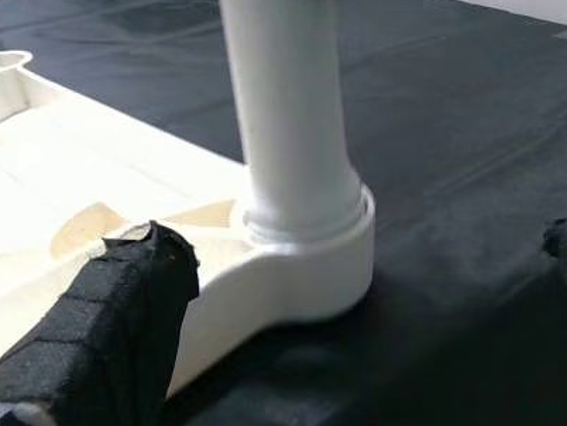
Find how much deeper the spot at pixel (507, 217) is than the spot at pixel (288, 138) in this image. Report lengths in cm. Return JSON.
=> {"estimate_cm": 6.5}
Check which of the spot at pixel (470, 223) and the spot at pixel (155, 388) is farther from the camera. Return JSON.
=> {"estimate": "spot at pixel (470, 223)"}
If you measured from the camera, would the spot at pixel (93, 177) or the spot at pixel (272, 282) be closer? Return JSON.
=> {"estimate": "spot at pixel (272, 282)"}
